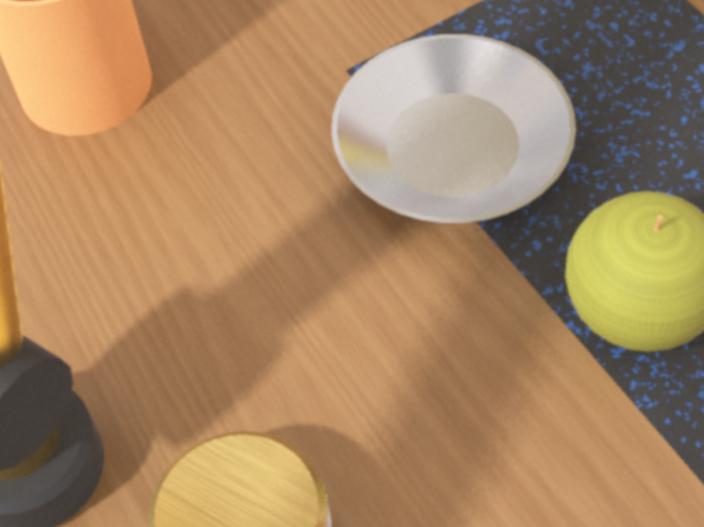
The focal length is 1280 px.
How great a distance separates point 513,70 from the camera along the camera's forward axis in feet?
2.507

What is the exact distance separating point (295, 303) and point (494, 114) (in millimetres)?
172

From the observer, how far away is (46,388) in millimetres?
572

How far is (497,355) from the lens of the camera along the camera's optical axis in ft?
2.223

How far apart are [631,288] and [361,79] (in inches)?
8.96

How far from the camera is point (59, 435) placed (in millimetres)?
628

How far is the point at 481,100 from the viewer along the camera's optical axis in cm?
76.9

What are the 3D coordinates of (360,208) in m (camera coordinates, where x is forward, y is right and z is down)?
(0.736, 0.005, -0.032)

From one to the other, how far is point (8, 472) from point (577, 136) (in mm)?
373

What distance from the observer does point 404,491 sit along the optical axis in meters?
0.639

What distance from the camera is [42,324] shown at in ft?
2.314

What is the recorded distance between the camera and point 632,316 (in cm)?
62.4

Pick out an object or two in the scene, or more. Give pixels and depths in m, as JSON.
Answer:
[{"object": "mug", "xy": [72, 35], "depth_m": 0.710}, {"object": "plate", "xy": [453, 128], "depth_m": 0.758}]

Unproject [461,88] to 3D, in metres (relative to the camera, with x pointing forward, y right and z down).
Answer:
(0.773, 0.066, -0.106)
